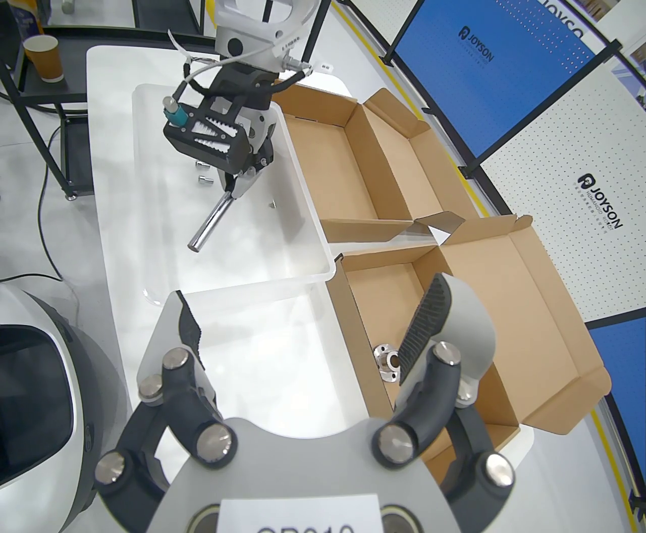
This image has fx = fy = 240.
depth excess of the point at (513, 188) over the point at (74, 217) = 0.99 metres
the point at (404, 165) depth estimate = 0.57 metres
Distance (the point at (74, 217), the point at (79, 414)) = 0.76 metres
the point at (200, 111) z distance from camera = 0.21 metres
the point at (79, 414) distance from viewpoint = 0.43 metres
